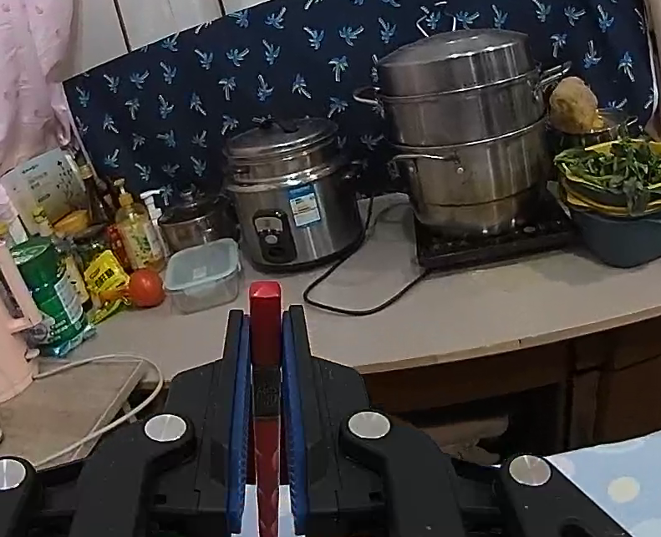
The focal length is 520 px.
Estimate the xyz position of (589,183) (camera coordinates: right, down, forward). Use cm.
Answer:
(38.9, -11.3, 69.7)

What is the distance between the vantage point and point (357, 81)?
3.639 ft

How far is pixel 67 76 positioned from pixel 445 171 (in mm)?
1038

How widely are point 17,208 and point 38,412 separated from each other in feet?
1.973

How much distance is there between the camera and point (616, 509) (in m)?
0.416

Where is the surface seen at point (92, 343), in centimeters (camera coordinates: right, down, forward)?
(-44.9, 15.5, 91.3)

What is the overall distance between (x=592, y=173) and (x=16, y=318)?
94.9 centimetres

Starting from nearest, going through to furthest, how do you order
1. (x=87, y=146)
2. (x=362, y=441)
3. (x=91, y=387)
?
(x=362, y=441)
(x=91, y=387)
(x=87, y=146)

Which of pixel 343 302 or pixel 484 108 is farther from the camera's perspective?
pixel 343 302

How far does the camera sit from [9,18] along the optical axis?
35.61 inches

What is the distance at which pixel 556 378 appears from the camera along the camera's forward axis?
84.6 cm

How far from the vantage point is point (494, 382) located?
33.09 inches

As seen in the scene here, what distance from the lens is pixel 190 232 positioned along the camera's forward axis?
1.155m

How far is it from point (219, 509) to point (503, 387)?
861 mm

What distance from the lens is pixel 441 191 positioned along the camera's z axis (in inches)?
33.25

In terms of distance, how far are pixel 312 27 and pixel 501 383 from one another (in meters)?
0.828

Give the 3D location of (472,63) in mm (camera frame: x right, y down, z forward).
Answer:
(221, -300, 718)

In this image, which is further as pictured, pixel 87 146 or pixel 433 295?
pixel 87 146

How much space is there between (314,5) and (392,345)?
75.3 centimetres

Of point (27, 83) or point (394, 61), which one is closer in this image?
point (394, 61)

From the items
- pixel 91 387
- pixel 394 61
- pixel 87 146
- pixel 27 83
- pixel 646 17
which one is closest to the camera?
pixel 91 387

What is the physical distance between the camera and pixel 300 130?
38.03 inches

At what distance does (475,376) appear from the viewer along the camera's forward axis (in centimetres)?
83.1
